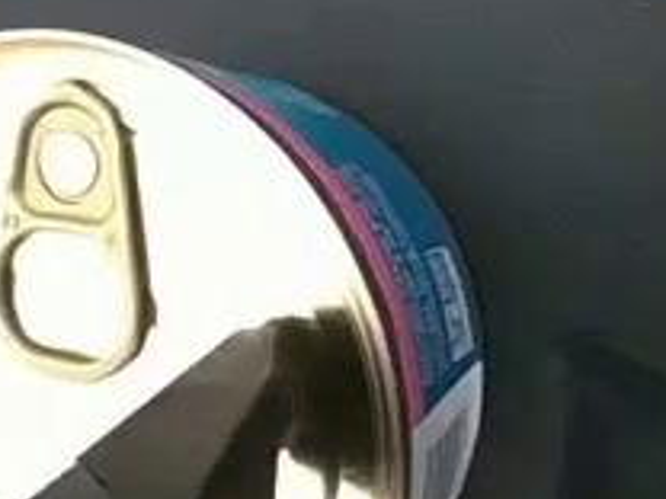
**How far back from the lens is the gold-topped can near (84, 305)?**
0.114 meters

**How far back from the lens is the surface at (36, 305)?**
0.116 meters

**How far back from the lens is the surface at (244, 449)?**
0.082 meters

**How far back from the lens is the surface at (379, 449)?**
0.102 meters

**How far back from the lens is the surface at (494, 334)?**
0.140 meters

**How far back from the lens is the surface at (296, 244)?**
0.102 meters

